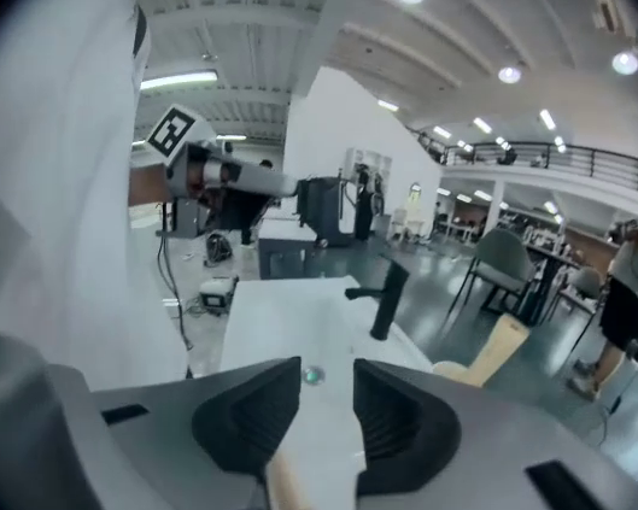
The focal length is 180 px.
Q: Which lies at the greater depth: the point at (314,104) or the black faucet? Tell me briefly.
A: That's the point at (314,104).
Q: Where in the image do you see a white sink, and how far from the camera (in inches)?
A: (285,322), 17 in
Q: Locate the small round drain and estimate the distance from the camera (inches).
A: (312,375), 12 in
